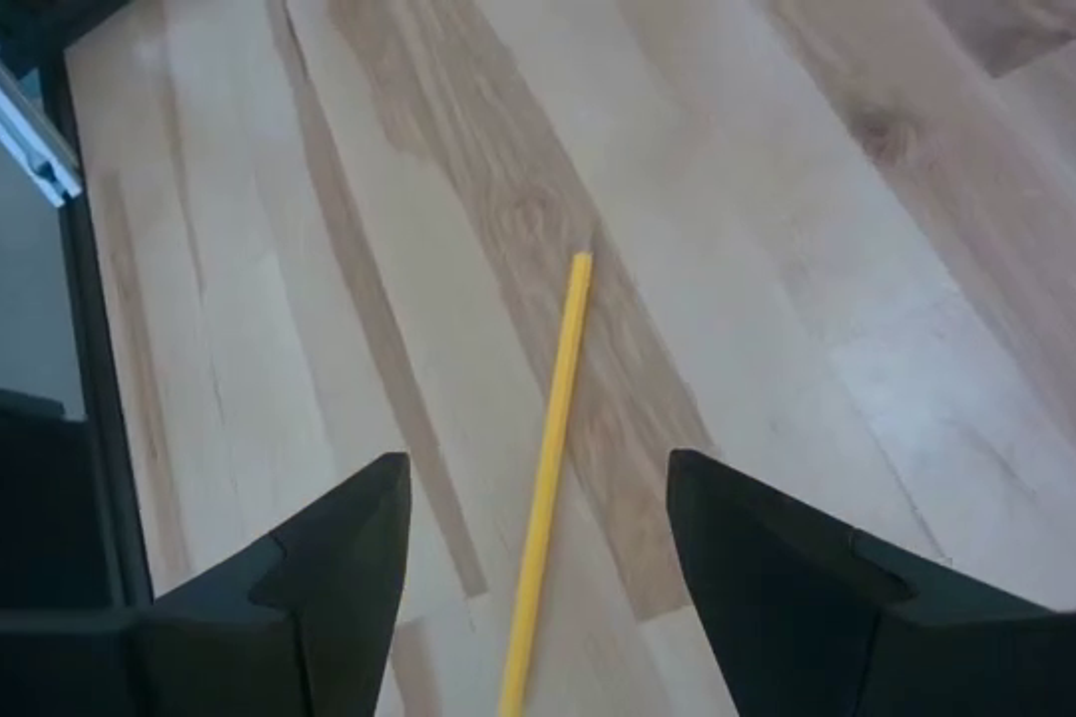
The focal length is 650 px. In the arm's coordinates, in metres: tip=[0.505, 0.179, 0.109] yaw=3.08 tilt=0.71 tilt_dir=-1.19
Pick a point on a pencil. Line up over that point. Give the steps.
Pencil: pixel (548, 469)
Going straight down, the gripper lands at: (629, 507)
Error right in the picture ≈ -0.026 m
Error up in the picture ≈ 0.012 m
Picture right, in the arm's axes = (cos(yaw), sin(yaw)) = (cos(3.08), sin(3.08)) = (-0.998, 0.062)
Picture up, in the arm's axes = (-sin(yaw), cos(yaw)) = (-0.062, -0.998)
Move = error right * picture right + error up * picture up = -0.026 * (-0.998, 0.062) + 0.012 * (-0.062, -0.998) = (0.025, -0.014) m
New position = tip + move = (0.505, 0.179) + (0.025, -0.014) = (0.530, 0.165) m
Length of the move = sqrt(0.025^2 + (-0.014)^2) = 0.029 m
Lined up before the move (within 0.02 m)? 0.029 >= 0.02, so no
